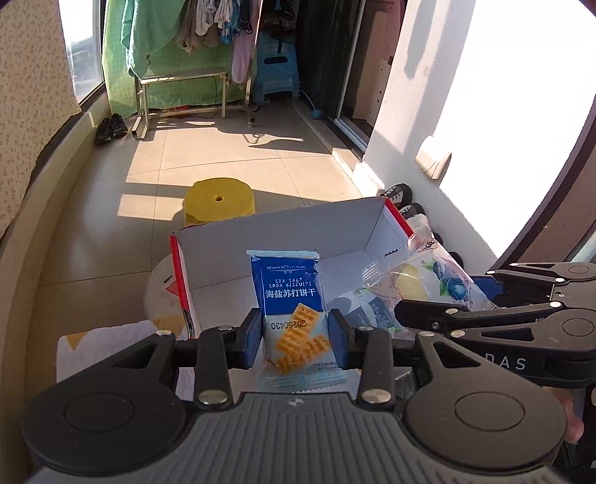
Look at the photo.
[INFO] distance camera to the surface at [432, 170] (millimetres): 771
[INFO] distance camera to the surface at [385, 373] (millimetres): 68
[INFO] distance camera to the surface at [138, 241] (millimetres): 877
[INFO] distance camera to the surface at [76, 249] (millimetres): 806
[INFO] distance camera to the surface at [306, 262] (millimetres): 172
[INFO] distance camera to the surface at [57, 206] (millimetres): 868
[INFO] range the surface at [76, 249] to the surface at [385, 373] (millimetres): 1115
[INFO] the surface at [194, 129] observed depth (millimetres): 1471
